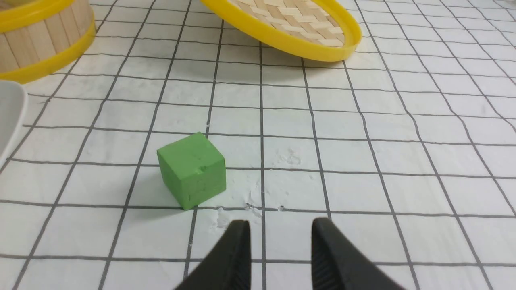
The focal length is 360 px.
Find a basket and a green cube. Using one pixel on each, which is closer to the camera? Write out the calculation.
Basket: pixel (40, 36), depth ≈ 34.2 cm
Green cube: pixel (191, 171), depth ≈ 23.9 cm
Compare the depths: 23.9 < 34.2
Closer: green cube
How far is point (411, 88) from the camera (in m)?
0.384
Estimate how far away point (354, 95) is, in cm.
36.9
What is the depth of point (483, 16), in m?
0.524
